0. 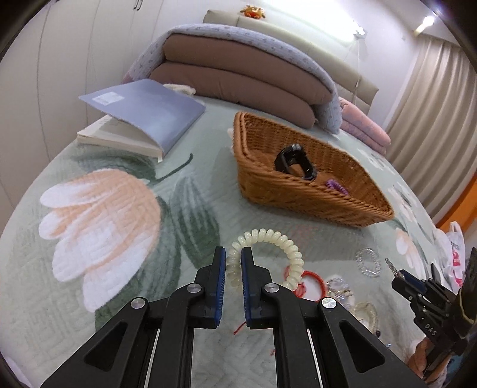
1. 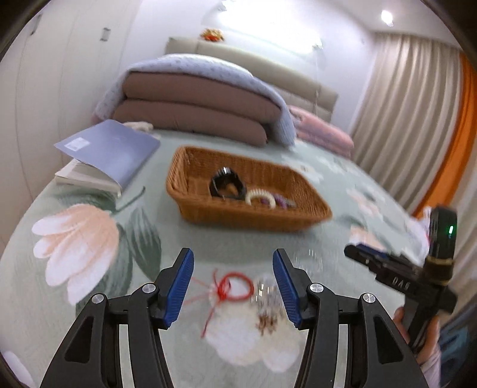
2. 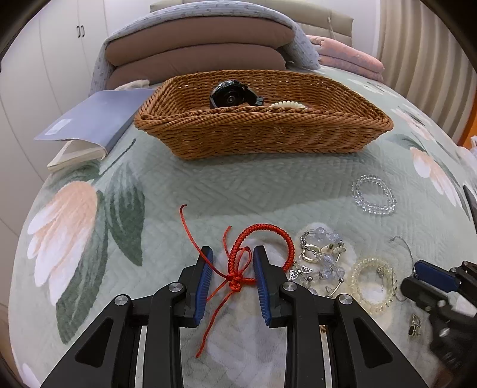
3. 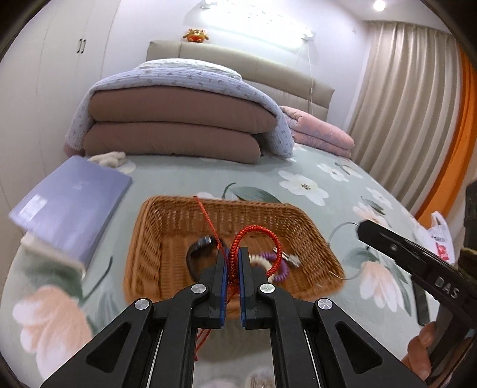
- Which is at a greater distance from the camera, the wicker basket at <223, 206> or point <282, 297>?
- the wicker basket at <223, 206>
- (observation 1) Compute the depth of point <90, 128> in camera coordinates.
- 30.8cm
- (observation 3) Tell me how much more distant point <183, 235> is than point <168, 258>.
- 4.3cm
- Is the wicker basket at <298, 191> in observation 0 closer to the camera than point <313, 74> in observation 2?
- yes
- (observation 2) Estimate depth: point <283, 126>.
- 14.9cm
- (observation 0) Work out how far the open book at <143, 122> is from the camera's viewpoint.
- 22.0cm
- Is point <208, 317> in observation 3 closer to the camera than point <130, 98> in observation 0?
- yes
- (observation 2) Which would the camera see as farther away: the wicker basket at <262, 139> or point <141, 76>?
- point <141, 76>
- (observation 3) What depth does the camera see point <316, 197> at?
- 54.0cm
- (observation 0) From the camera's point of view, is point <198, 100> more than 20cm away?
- yes
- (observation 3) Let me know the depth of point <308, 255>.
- 28.6cm
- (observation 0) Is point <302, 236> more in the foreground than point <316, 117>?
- yes
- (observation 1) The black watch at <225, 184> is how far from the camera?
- 32.5cm
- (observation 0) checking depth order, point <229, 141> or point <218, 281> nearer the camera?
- point <218, 281>
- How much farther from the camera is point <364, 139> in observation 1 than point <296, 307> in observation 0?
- 165.7cm
